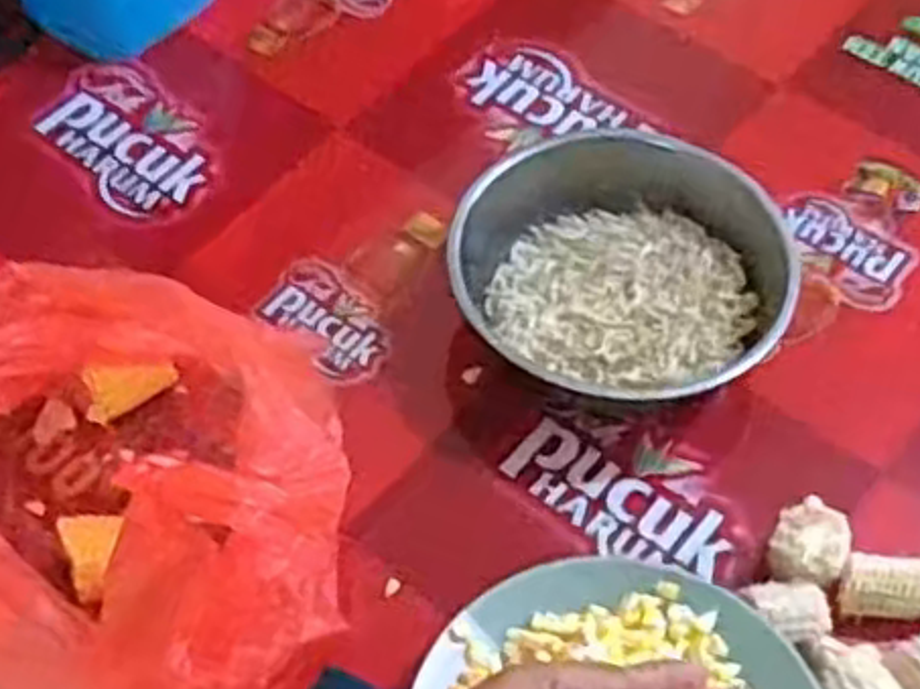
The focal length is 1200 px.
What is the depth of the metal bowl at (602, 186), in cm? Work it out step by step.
Edge pixels: (446, 265), (801, 265)
Real size ≈ 22.1 cm
Size in the image = 801 − 446 = 355 px
Distance from the camera = focal length × real size ÷ size in the image = 1200 × 22.1 ÷ 355 = 74.7 cm
